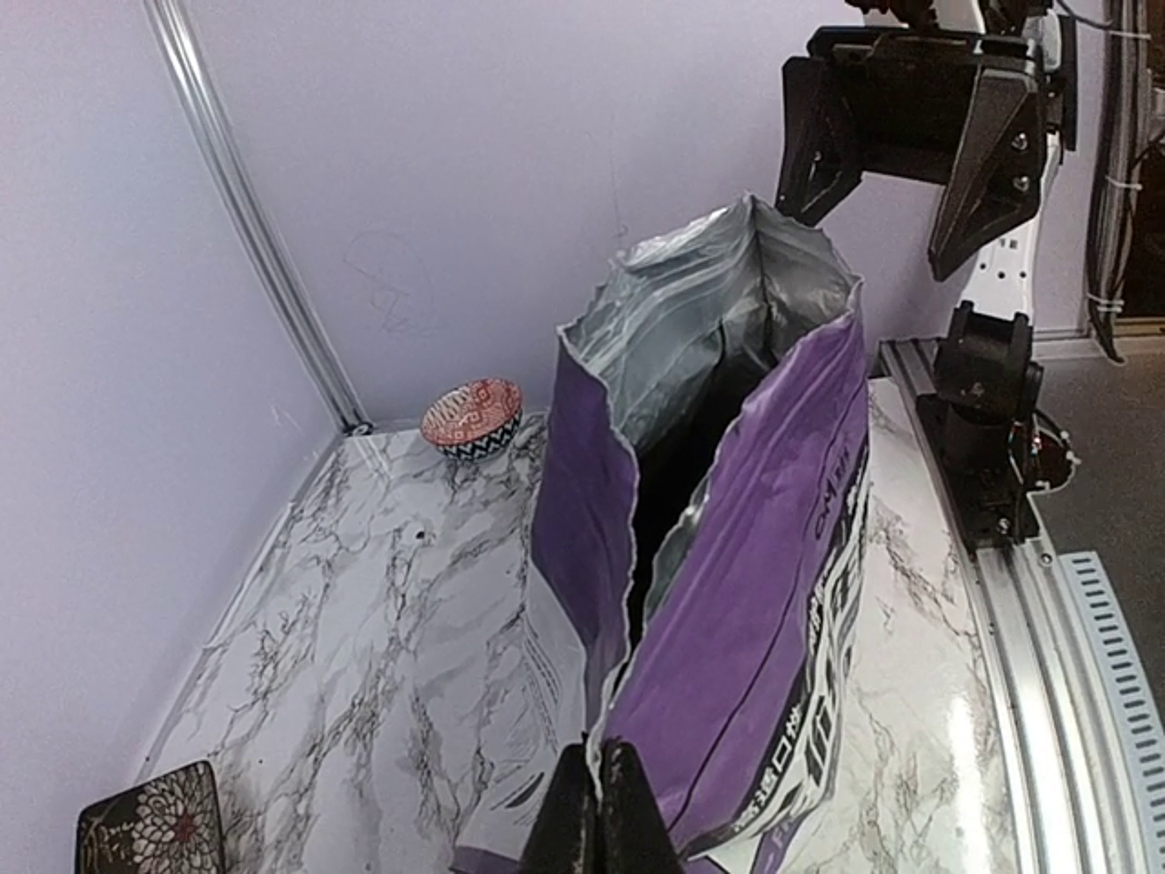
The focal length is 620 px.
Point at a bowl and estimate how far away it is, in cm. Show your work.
Location: (470, 423)
Opposite edges: (431, 443), (520, 398)
Size in the image = √((520 − 431)² + (443 − 398)²) = 100 px
Physical size ≈ 10.7 cm
Distance = focal length × physical size ÷ size in the image = 620 × 10.7 ÷ 100 = 66.3 cm
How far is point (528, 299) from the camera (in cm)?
70.8
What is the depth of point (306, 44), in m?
0.533
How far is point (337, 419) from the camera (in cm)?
84.1
